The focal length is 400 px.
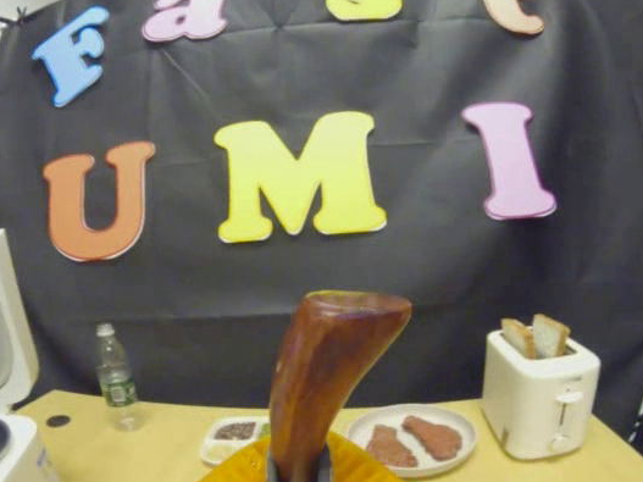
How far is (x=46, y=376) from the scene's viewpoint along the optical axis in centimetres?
75.9

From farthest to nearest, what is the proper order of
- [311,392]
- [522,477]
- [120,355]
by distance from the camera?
[120,355] → [522,477] → [311,392]

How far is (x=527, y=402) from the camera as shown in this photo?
1.327 feet

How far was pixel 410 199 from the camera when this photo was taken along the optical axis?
30.82 inches

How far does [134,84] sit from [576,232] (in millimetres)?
1106

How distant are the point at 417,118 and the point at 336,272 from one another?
41.9cm

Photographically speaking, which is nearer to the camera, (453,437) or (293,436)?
(293,436)

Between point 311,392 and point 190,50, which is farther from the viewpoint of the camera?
point 190,50

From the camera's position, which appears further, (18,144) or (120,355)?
(18,144)

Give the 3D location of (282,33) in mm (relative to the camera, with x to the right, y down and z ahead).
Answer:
(-81, -578, 821)

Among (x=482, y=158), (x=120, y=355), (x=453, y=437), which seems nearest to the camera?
(x=453, y=437)

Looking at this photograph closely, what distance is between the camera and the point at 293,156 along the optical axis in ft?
2.67

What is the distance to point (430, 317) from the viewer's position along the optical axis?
0.76 meters

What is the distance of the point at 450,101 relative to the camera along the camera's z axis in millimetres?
790

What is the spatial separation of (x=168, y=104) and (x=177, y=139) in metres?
0.11

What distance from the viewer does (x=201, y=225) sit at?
798 mm

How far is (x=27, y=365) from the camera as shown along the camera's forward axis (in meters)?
0.31

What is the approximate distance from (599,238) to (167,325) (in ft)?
3.30

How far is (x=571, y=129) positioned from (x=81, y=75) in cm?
123.5

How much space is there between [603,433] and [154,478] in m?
0.68

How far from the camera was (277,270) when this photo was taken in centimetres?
78.8

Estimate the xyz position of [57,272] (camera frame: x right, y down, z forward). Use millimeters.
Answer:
(-626, 69, 775)

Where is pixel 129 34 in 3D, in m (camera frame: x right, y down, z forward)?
(-0.488, -0.651, 0.814)
